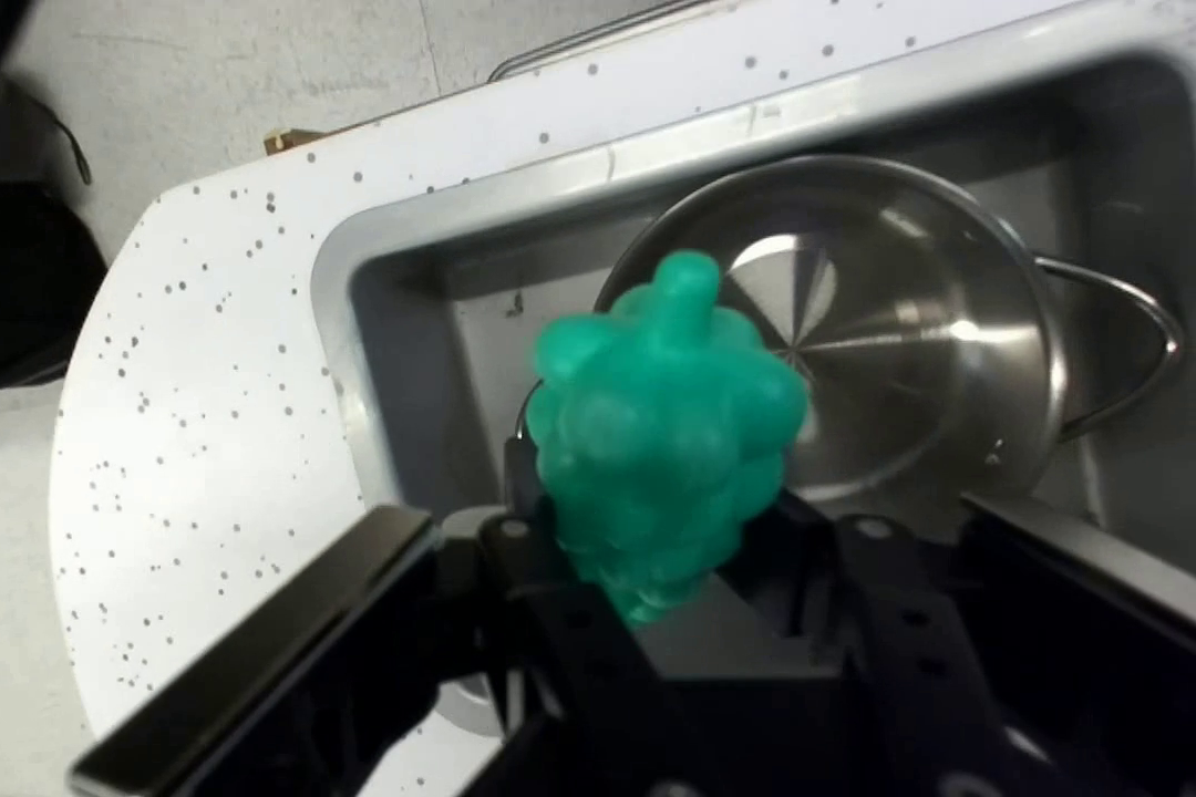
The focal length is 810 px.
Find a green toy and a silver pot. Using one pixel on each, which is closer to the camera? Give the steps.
Green toy: pixel (668, 407), depth: about 12.6 cm
Silver pot: pixel (884, 280), depth: about 26.2 cm
Depths: 12.6 < 26.2
Closer to the camera: green toy
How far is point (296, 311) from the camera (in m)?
0.27
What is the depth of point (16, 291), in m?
0.85
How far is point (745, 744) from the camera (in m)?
0.08
